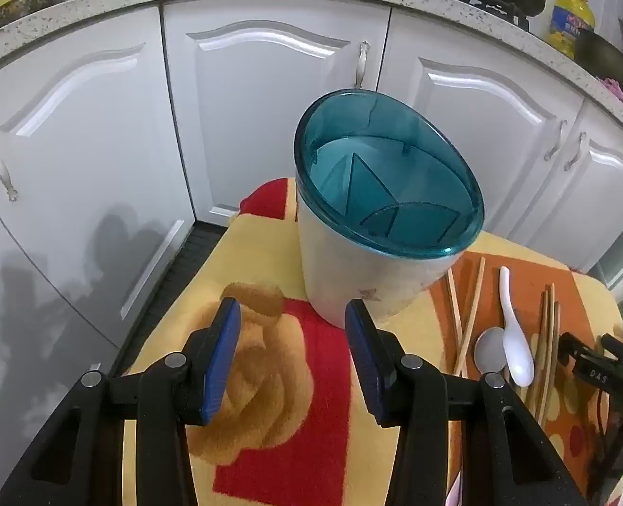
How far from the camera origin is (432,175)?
0.193 meters

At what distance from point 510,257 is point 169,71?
28.26 inches

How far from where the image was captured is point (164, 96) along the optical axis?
1.718 feet

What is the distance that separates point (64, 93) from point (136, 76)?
18.1cm

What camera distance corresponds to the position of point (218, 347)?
8.6 cm

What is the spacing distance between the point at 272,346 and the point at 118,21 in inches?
21.88

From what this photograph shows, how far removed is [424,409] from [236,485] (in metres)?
0.158

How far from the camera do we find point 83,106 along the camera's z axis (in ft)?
1.028

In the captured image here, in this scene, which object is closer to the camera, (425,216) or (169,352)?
(425,216)

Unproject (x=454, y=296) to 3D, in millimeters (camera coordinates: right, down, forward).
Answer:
(134, 42, 247)

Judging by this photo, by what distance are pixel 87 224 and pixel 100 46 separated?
319 millimetres

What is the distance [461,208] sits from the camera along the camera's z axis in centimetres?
16.5

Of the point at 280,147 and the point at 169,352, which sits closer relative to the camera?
the point at 169,352

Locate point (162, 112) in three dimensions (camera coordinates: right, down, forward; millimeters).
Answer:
(-333, -316, 538)

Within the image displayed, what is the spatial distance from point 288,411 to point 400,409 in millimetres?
136

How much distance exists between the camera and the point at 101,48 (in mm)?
291

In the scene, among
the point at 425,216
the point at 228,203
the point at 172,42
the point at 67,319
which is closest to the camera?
the point at 425,216

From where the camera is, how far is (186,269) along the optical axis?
79.3 centimetres

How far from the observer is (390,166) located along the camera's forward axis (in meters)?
0.207

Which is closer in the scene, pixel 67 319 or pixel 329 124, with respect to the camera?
pixel 329 124

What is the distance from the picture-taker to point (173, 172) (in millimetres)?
670

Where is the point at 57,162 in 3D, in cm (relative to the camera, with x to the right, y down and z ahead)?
(-38.6, -13.4, 30.2)

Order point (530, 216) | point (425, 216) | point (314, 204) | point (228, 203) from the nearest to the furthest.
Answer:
point (314, 204)
point (425, 216)
point (530, 216)
point (228, 203)
